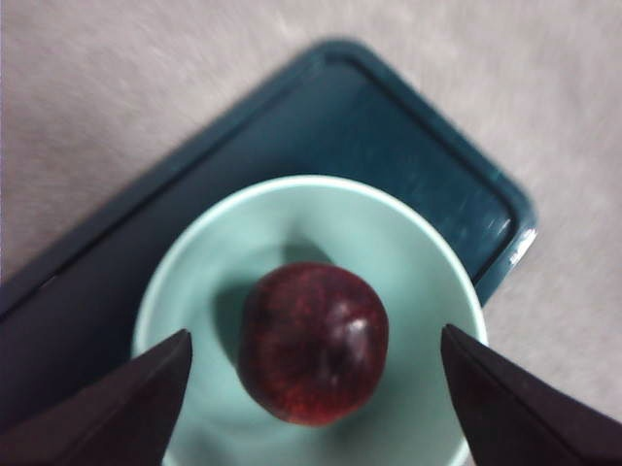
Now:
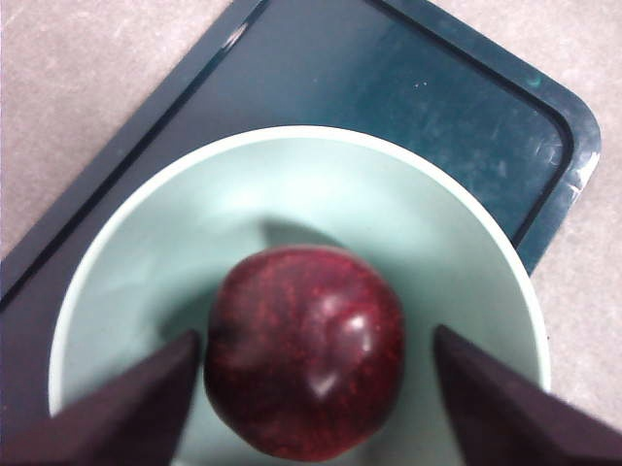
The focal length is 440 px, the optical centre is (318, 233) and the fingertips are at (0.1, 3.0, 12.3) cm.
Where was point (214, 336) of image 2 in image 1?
[255, 321]
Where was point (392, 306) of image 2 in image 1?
[384, 315]
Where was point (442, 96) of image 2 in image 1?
[427, 172]
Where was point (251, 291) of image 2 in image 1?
[290, 289]
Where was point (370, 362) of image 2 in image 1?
[369, 352]
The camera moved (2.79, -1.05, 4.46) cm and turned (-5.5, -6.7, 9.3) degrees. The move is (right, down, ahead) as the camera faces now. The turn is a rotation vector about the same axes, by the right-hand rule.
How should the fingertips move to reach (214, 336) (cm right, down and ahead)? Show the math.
Same point in image 1: (255, 321)
Lens distortion: small
Corrected for the turn = (255, 321) rotated by (5.5, 6.7, -9.3) degrees = (319, 282)
Shift in x = 319 − 214 = 105 px
Pixels from centre = 319 − 318 = 1 px
Depth = (focal length × move right − pixels from centre × move ahead) ÷ shift = (440 × 2.79 − 1 × 4.46) ÷ 105 = (1227.6 − 4.46) ÷ 105 = 1223.14 ÷ 105 = 11.6 cm
Right of the camera = (x − centre x) × depth ÷ focal length = (214 − 318) × 11.6 ÷ 440 = -2.7 cm
Down from the camera = (y − centre y) × depth ÷ focal length = (336 − 233) × 11.6 ÷ 440 = 2.7 cm
From the fingertips = (right, down, depth) − fingertips = (-2.7, 2.7, 11.6) − (0.1, 3.0, 12.3) = (-2.8, -0.3, -0.7) cm
If I closed now, would that point be between the fingertips? maybe
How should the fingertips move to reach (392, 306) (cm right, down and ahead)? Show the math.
Same point in image 1: (384, 315)
Lens distortion: small
Corrected for the turn = (384, 315) rotated by (5.5, 6.7, -9.3) degrees = (446, 258)
Shift in x = 446 − 392 = 54 px
Pixels from centre = 446 − 318 = 128 px
Depth = (focal length × move right − pixels from centre × move ahead) ÷ shift = (440 × 2.79 − 128 × 4.46) ÷ 54 = (1227.6 − 570.88) ÷ 54 = 656.72 ÷ 54 = 12.2 cm
Right of the camera = (x − centre x) × depth ÷ focal length = (392 − 318) × 12.2 ÷ 440 = 2.1 cm
Down from the camera = (y − centre y) × depth ÷ focal length = (306 − 233) × 12.2 ÷ 440 = 2.0 cm
From the fingertips = (right, down, depth) − fingertips = (2.1, 2.0, 12.2) − (0.1, 3.0, 12.3) = (2.0, -1.0, -0.1) cm
If I closed now, would that point be between the fingertips? yes
